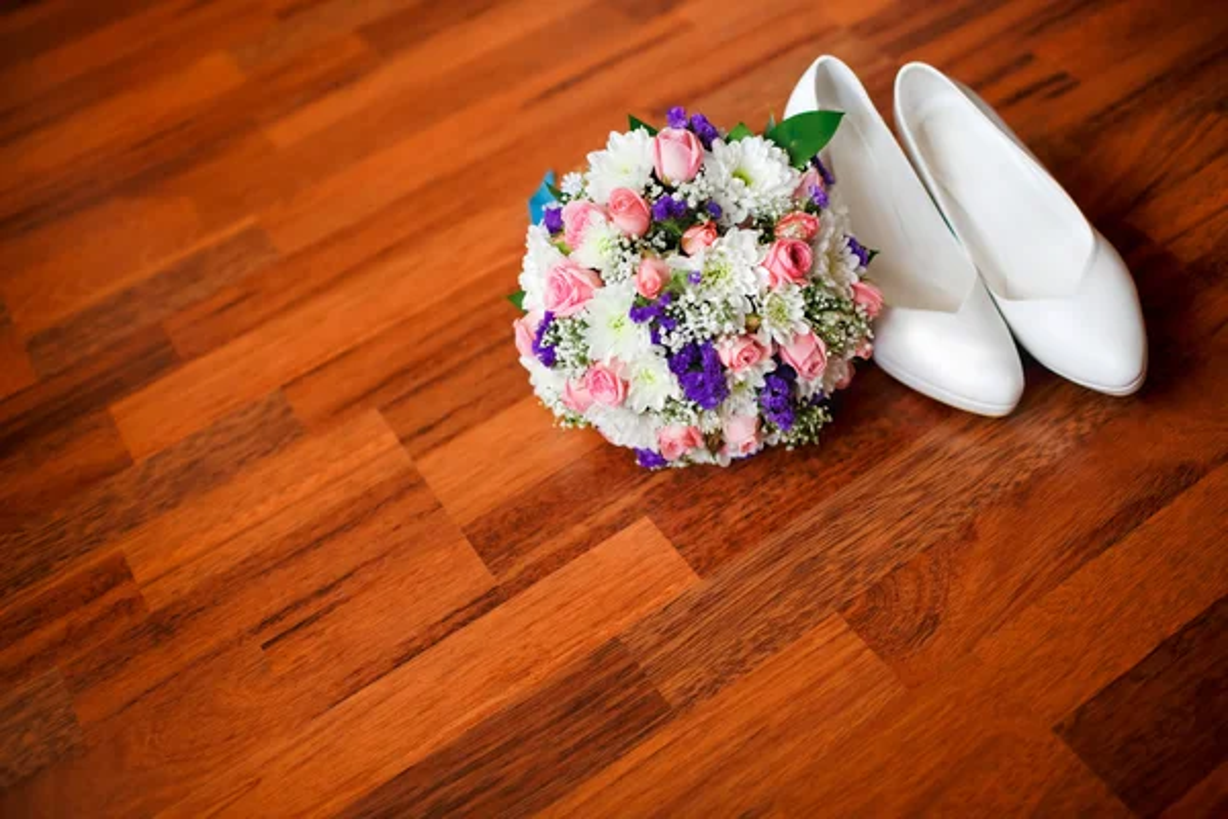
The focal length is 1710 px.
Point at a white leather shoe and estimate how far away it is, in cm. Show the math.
Position in the image: (913, 261)
Edge pixels: (819, 60), (987, 412)
Size in pixels = √((987 − 819)² + (412 − 60)²) = 390 px
Actual size ≈ 23.1 cm
Depth = focal length × actual size ÷ size in pixels = 1710 × 23.1 ÷ 390 = 101.3 cm
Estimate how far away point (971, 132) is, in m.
1.06
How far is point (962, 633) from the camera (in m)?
0.90
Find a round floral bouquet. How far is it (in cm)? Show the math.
Position in the image: (696, 289)
Edge pixels: (541, 400), (836, 195)
Size in pixels = √((836 − 541)² + (400 − 195)²) = 359 px
Actual size ≈ 19.0 cm
Depth = focal length × actual size ÷ size in pixels = 1710 × 19.0 ÷ 359 = 90.5 cm
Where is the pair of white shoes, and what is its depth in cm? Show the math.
Position in the image: (975, 246)
Edge pixels: (823, 58), (1110, 394)
Size in pixels = √((1110 − 823)² + (394 − 58)²) = 442 px
Actual size ≈ 26.2 cm
Depth = focal length × actual size ÷ size in pixels = 1710 × 26.2 ÷ 442 = 101.4 cm
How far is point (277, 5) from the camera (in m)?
1.35
